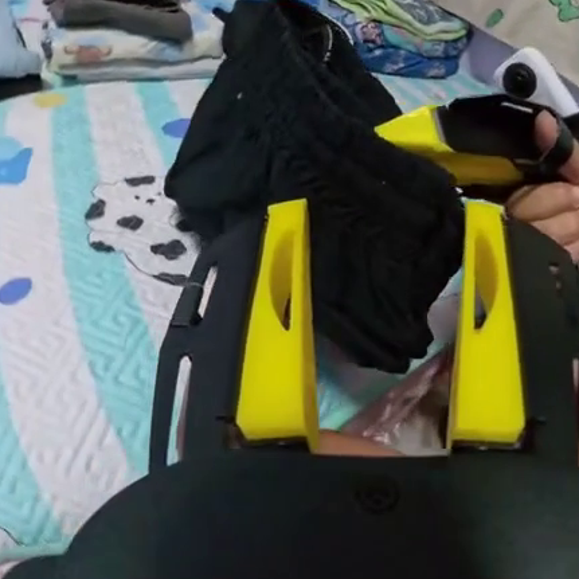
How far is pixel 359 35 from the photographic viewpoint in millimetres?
1204

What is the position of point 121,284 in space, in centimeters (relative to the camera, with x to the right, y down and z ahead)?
(-22.0, 0.0, 48.2)

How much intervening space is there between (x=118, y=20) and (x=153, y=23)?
8.9 centimetres

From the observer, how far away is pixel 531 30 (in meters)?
1.10

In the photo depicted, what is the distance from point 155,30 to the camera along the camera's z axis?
78.3 centimetres

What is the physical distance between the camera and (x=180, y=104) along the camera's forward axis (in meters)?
0.77

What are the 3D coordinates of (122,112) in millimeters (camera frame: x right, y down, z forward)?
(-361, -337, 697)

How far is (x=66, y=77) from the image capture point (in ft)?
2.38

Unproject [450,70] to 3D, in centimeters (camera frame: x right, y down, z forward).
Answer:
(78.9, -110.7, 156.1)

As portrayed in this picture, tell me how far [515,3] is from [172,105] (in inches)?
59.62

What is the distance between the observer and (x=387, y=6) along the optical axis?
46.29 inches

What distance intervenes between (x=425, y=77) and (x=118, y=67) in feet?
4.49

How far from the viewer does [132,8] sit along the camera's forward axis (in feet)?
2.35

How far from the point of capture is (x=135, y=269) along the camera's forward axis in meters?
0.50

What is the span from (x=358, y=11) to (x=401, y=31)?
217mm

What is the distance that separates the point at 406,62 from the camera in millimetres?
1398
